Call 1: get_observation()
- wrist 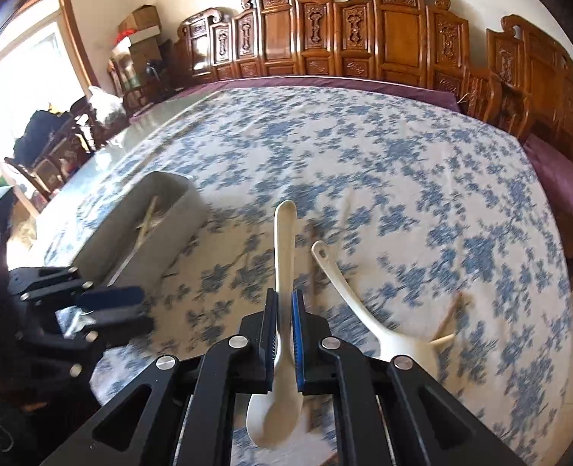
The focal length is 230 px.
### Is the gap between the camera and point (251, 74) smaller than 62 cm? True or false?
False

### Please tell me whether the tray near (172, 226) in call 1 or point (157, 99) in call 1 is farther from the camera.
Point (157, 99) in call 1

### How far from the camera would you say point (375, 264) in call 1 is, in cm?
About 21.3 cm

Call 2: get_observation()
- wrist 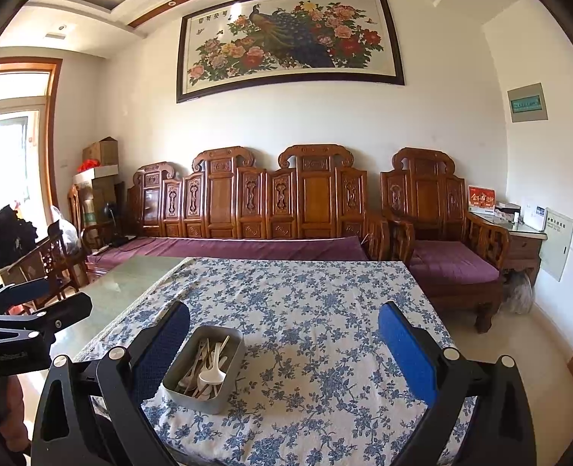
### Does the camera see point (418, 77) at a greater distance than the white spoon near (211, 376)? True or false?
True

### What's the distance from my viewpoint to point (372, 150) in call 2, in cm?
About 150.3 cm

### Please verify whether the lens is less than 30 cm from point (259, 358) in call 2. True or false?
False

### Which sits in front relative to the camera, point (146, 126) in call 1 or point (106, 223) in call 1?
Point (106, 223) in call 1

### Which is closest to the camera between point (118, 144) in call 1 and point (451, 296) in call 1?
Point (451, 296) in call 1

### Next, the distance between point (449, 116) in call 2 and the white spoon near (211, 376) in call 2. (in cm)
About 204.2 cm

